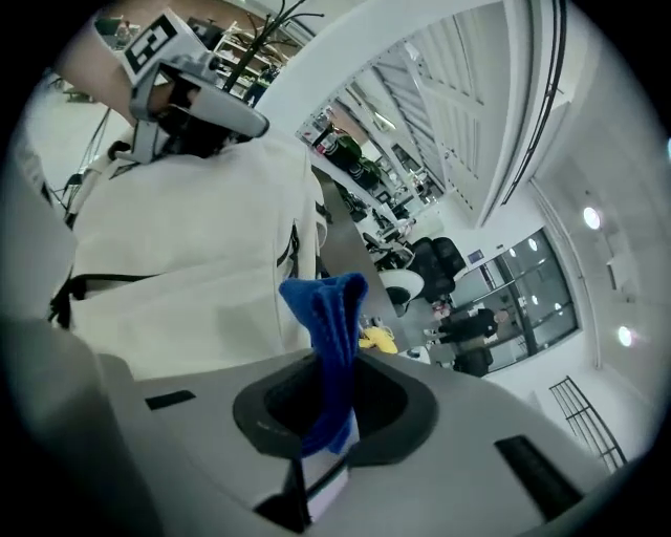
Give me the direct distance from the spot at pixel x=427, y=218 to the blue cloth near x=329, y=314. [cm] Roughly 563.0 cm.
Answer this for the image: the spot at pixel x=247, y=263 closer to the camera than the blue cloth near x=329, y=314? Nope.
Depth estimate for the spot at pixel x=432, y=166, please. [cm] Roughly 165.5 cm.
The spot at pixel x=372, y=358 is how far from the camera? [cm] Roughly 8.3 cm.
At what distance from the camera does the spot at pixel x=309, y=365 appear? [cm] Roughly 7.7 cm.
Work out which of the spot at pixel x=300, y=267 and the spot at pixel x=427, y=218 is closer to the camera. The spot at pixel x=300, y=267.
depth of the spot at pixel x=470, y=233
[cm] Roughly 398.7 cm.
